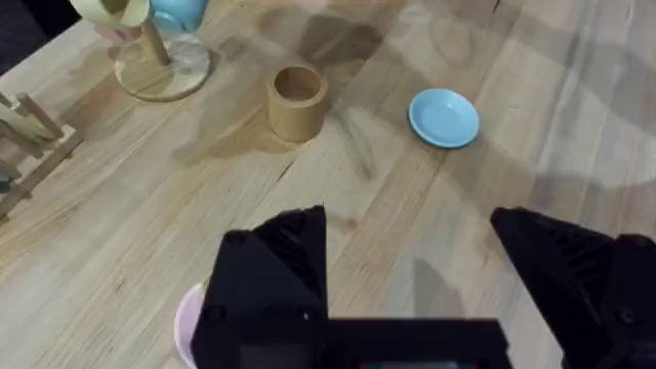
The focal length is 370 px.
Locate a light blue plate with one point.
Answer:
(444, 117)

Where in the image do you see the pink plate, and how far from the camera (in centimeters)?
(185, 323), 29.5 centimeters

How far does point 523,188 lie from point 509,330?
149 mm

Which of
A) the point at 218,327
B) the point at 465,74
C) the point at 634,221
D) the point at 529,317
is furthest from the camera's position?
the point at 465,74

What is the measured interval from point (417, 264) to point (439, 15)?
1.145 feet

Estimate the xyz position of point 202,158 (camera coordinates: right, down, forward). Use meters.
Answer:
(-0.123, -0.030, 0.373)

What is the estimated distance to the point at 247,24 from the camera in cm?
46.4

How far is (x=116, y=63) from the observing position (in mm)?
408

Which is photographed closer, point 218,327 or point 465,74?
point 218,327

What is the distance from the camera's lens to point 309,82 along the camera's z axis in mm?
374

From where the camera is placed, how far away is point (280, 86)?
1.212 ft

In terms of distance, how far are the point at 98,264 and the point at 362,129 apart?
28.1 cm

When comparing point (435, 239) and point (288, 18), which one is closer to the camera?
point (435, 239)

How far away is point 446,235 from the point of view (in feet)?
1.180

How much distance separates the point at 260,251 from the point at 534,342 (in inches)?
11.47

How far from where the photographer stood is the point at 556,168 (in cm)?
40.7

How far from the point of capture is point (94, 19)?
0.940 ft

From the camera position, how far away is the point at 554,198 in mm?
390

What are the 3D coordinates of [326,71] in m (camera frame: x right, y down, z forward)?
(0.002, -0.138, 0.441)

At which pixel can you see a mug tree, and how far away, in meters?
(154,46), 0.386 meters

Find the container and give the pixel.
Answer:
(297,100)
